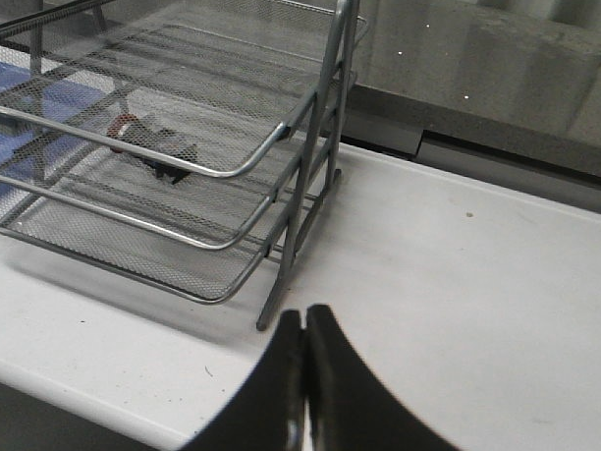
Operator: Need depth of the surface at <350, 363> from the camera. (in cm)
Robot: Looks like 8.6 cm.
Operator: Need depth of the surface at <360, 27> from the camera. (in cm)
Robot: Looks like 52.5 cm.
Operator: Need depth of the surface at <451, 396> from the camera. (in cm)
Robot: Looks like 40.8 cm.
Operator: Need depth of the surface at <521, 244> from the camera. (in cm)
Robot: Looks like 57.6 cm.
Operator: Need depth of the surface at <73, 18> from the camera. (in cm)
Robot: Looks like 45.9 cm.
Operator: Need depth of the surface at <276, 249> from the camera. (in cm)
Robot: Looks like 48.7 cm.
